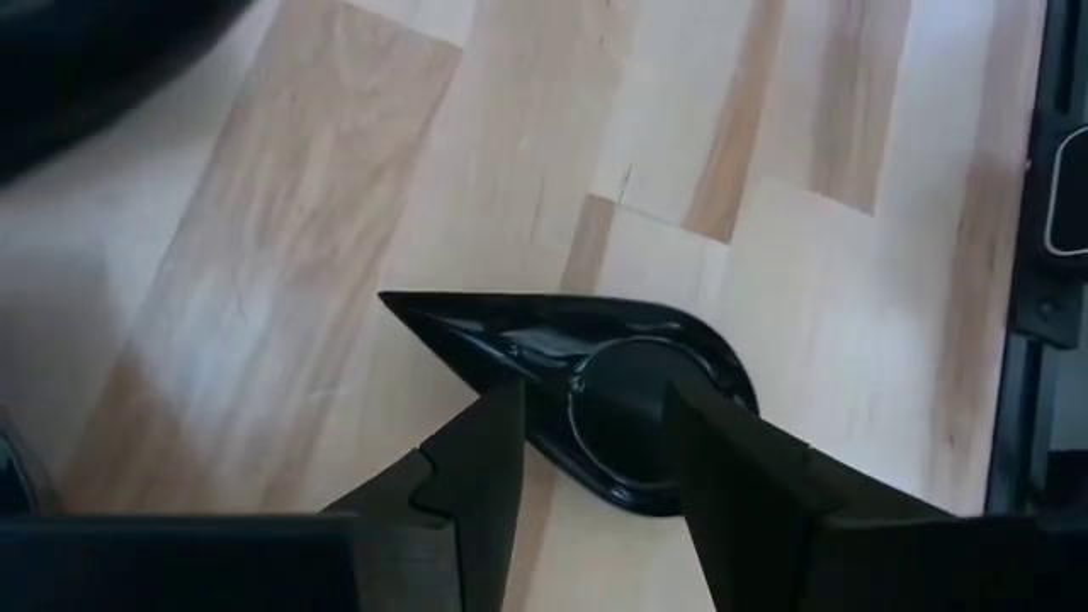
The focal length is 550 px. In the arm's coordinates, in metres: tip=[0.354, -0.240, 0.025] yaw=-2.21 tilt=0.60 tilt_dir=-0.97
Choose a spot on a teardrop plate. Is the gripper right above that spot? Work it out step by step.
Teardrop plate: pixel (509, 332)
Spot straight below the gripper: (573, 410)
Gap right in the image ≈ -0.017 m
Gap up in the image ≈ 0.017 m
Image right, in the arm's axes = (cos(yaw), sin(yaw)) = (cos(-2.21), sin(-2.21)) = (-0.597, -0.803)
Image up, in the arm's axes = (-sin(yaw), cos(yaw)) = (0.803, -0.597)
Move = gap right × image right + gap up × image up = -0.017 × (-0.597, -0.803) + 0.017 × (0.803, -0.597) = (0.024, 0.004) m
Target = tip + move = (0.354, -0.240) + (0.024, 0.004) = (0.378, -0.236) m
Length of the move = √(0.024² + 0.004²) = 0.024 m
Lined up (within 0.02 m)? 0.024 ≥ 0.02, so no
